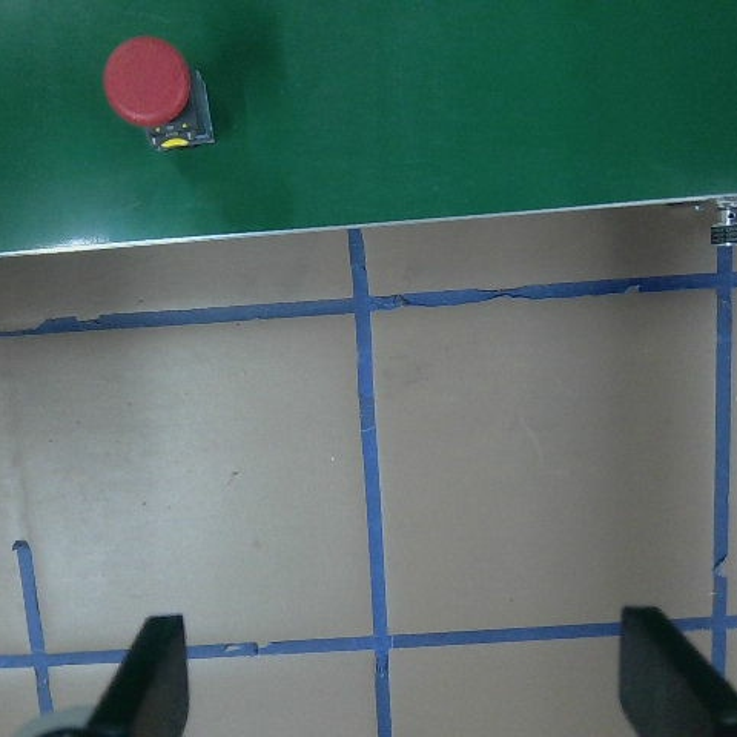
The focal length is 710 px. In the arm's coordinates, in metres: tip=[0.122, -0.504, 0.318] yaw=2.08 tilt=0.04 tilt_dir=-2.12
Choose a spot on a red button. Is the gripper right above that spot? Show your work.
Red button: at (146, 72)
Where the gripper would land: (373, 415)
Offset right in the picture ≈ -0.103 m
Offset up in the picture ≈ 0.183 m
Picture right, in the arm's axes = (cos(yaw), sin(yaw)) = (cos(2.08), sin(2.08)) = (-0.487, 0.873)
Picture up, in the arm's axes = (-sin(yaw), cos(yaw)) = (-0.873, -0.487)
Move = offset right × picture right + offset up × picture up = -0.103 × (-0.487, 0.873) + 0.183 × (-0.873, -0.487) = (-0.110, -0.179) m
New position = tip + move = (0.122, -0.504) + (-0.110, -0.179) = (0.012, -0.683) m
Length of the move = √((-0.110)² + (-0.179)²) = 0.210 m
Lined up (within 0.02 m)? 0.210 ≥ 0.02, so no
